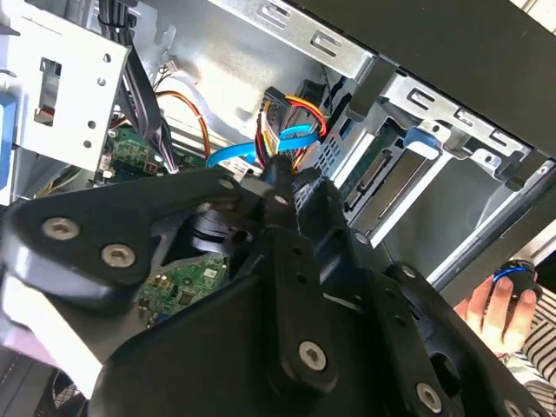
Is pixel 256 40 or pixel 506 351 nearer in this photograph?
pixel 256 40

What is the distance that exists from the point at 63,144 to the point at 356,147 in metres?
0.139

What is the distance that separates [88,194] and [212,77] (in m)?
0.241

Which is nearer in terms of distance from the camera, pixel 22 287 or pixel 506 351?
pixel 22 287

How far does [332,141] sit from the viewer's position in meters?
0.220

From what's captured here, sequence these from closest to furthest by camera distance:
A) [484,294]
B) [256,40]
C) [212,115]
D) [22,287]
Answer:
[22,287], [256,40], [212,115], [484,294]

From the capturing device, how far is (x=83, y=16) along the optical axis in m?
0.176

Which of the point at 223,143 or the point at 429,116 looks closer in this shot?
the point at 429,116

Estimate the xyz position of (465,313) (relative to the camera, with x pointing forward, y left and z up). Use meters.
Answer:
(0.436, -0.241, -0.135)

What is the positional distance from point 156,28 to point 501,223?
0.235 metres

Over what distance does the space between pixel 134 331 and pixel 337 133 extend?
177 millimetres

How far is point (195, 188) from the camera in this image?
0.101 m

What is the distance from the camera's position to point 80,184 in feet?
1.106

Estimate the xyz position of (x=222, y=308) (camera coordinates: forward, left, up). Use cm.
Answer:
(7.3, 1.1, -2.1)

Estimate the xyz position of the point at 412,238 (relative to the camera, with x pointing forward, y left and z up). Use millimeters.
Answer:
(268, -106, -24)

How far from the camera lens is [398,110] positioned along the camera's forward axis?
0.573ft

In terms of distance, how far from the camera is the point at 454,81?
134 mm

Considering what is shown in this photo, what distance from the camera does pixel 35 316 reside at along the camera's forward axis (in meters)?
0.064

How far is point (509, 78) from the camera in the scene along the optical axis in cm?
13.5

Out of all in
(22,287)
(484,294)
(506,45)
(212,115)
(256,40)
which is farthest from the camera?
(484,294)

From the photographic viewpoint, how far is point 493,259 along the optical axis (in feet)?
0.623

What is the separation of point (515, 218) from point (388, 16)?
0.410 feet
